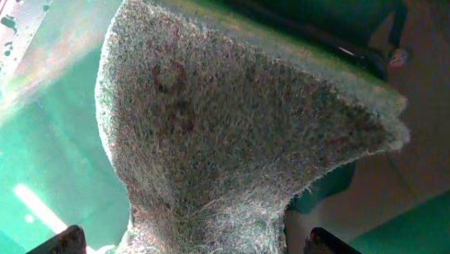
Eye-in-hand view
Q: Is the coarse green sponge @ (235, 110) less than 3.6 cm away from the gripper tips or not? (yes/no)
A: No.
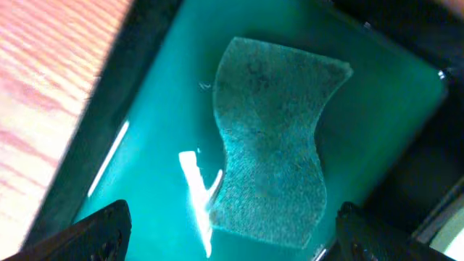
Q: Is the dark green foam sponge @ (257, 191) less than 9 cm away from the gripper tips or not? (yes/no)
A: Yes.
